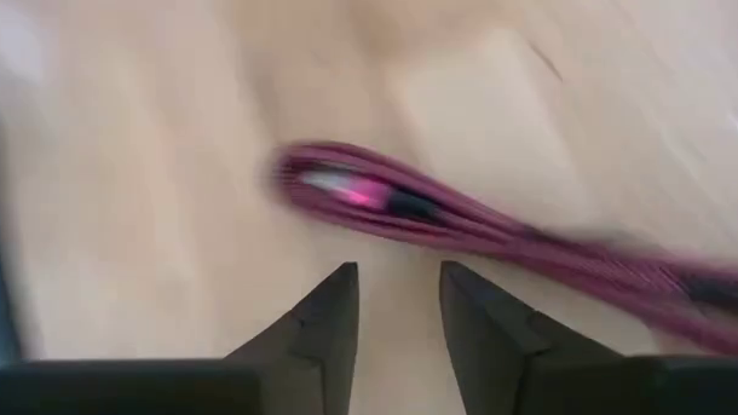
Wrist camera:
What's the difference between how far the point at x=93, y=241 is and how far the point at x=707, y=194 is from the camera? (Unit: centimeters)
Answer: Around 6.2 cm.
Depth-wise, the point at x=61, y=139 or the point at x=457, y=53: which comes first?
Answer: The point at x=457, y=53.
Is the point at x=467, y=176 or is the point at x=191, y=241 the farther one from the camera?
Answer: The point at x=191, y=241.
The point at x=467, y=176 is how far from the point at x=612, y=16? (Unit: centimeters)
Answer: Around 6.2 cm.
What's the distance between the point at x=191, y=241 and the point at x=61, y=139? (Unit: centimeters)
Answer: Around 8.6 cm.
What's the distance to the point at x=612, y=16 from the camera position? (Unit: centimeters)
Answer: Around 11.5 cm.
